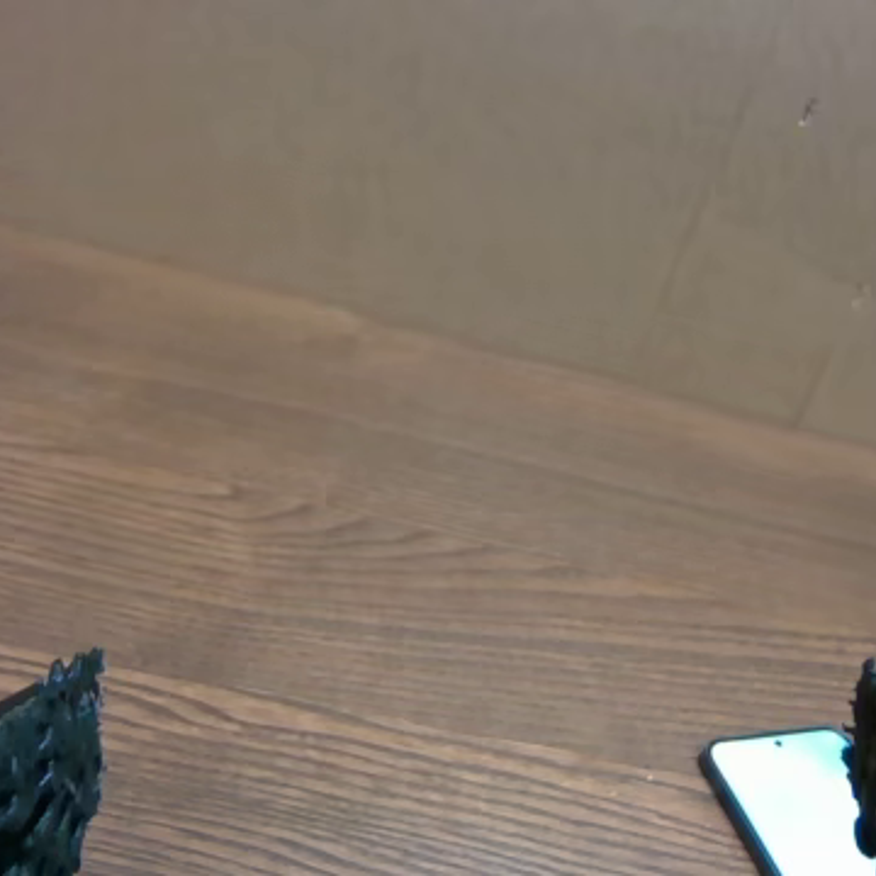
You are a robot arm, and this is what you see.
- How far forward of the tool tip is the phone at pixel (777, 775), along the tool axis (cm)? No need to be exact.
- 16 cm along the approach axis.
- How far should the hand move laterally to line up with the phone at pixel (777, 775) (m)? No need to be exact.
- Something like 0.12 m to the right.
